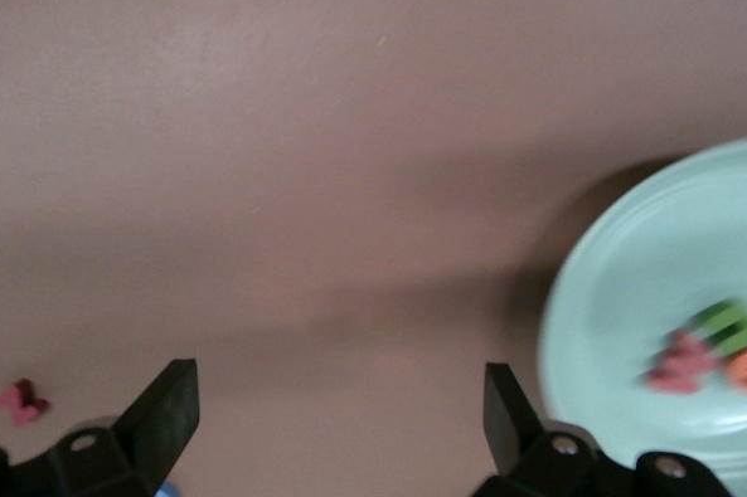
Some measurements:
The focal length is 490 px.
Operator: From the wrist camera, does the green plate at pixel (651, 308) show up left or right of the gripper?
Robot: right
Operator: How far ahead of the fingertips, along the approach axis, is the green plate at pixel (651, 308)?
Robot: 8.7 centimetres
